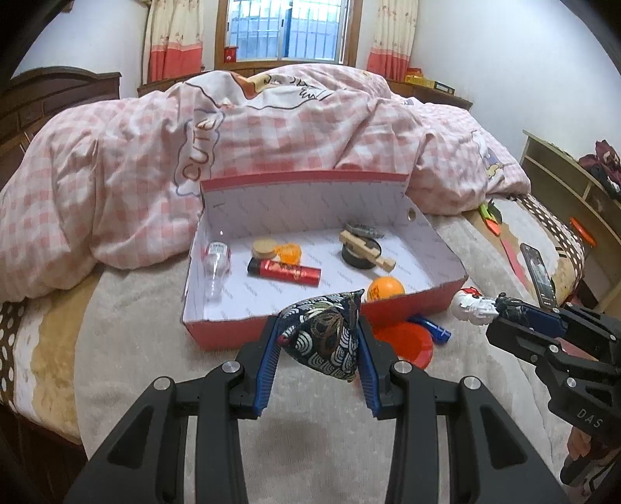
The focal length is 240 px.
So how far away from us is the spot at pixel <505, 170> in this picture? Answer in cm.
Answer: 54.3
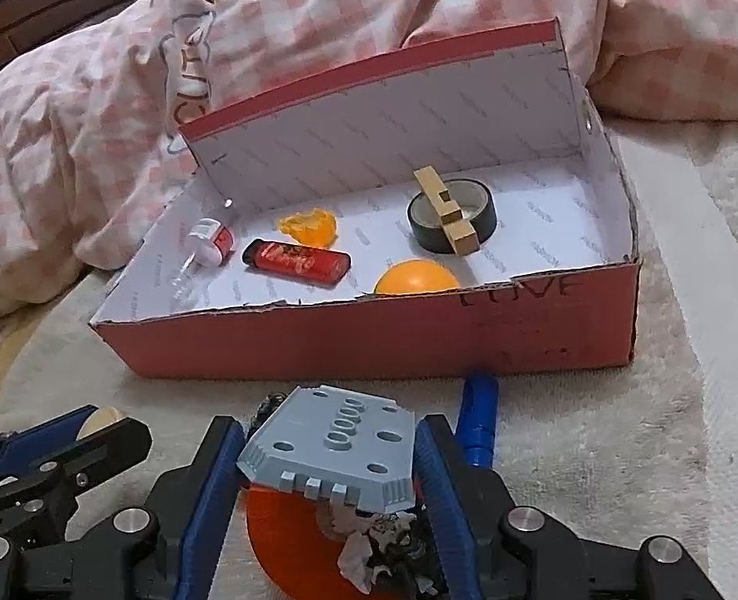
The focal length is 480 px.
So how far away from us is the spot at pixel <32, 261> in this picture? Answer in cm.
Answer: 41.5
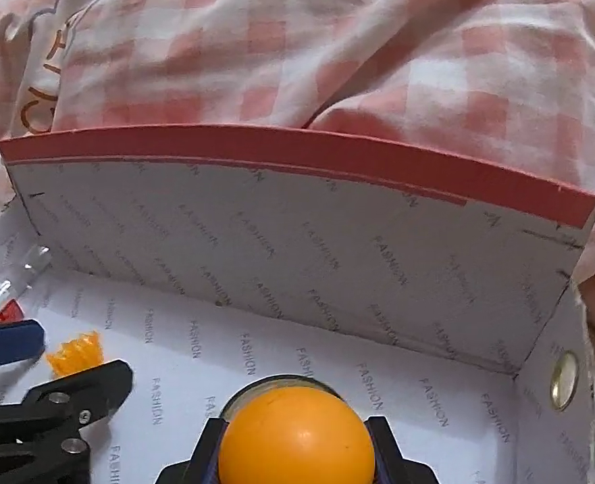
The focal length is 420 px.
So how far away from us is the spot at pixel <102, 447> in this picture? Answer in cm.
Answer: 13.4
